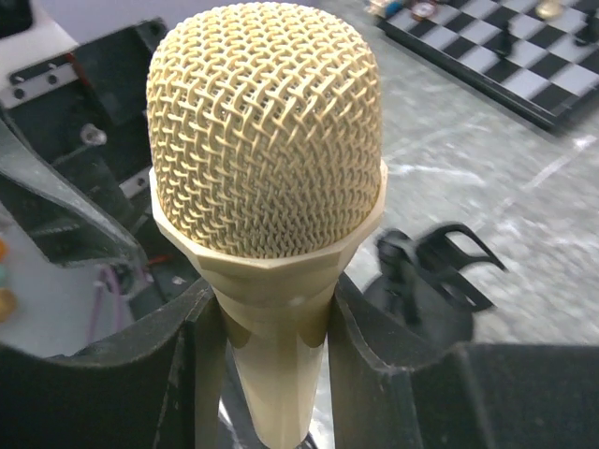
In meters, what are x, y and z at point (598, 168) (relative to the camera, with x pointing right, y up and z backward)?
(0.312, 0.058, -0.424)

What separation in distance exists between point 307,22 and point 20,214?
0.204m

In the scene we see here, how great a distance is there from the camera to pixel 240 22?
0.075 metres

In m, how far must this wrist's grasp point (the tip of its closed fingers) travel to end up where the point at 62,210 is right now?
0.136

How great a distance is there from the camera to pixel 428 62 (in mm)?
573

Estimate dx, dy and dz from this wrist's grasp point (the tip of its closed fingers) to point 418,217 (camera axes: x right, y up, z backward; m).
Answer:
(0.143, 0.026, -0.315)

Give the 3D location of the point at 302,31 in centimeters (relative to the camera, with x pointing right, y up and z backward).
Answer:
(0.1, 3.6, -7.5)

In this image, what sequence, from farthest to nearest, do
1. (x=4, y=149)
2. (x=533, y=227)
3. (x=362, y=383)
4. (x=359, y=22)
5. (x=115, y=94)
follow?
(x=359, y=22)
(x=533, y=227)
(x=115, y=94)
(x=4, y=149)
(x=362, y=383)

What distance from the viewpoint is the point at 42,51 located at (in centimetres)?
23.0

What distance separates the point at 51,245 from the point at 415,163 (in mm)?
404

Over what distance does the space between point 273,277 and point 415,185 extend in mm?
430

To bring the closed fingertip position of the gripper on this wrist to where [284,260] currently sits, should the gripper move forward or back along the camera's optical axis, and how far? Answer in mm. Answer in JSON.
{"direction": "back", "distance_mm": 67}

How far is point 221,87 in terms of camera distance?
0.222 feet

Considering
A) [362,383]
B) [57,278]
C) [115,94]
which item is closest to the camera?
[362,383]

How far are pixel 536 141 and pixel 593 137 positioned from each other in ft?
0.179

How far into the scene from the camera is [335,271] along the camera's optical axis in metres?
0.092

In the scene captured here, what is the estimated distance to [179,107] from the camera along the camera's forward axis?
71 mm

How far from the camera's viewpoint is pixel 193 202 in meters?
0.077

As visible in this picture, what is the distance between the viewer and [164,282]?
525 millimetres

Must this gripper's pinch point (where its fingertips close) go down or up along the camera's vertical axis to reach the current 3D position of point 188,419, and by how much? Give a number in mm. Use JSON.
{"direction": "down", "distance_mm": 21}

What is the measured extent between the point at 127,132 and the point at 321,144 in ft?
0.767

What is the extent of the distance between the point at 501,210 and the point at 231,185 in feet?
1.409

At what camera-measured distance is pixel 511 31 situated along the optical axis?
1.715 ft

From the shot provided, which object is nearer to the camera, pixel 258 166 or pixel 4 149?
pixel 258 166

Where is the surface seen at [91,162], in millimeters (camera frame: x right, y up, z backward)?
(-127, 38, -245)

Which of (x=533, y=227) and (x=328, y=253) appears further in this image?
(x=533, y=227)

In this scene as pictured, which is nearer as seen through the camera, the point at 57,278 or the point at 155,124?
the point at 155,124
